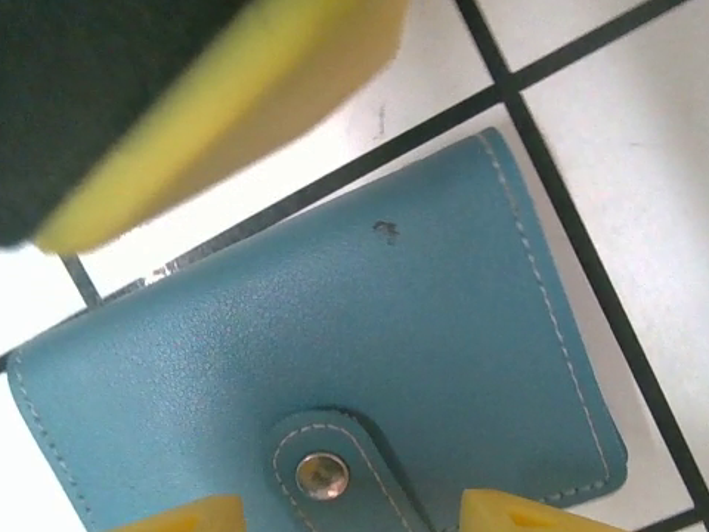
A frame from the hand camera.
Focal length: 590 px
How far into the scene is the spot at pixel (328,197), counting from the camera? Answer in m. 0.125m.
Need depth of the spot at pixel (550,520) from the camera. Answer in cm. 7.5cm.
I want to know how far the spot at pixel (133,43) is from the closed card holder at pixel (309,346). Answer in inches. 3.1in.
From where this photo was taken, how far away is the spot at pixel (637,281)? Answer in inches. 4.8in.
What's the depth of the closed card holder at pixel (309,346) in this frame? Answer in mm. 108mm.
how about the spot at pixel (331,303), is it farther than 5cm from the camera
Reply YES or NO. YES.
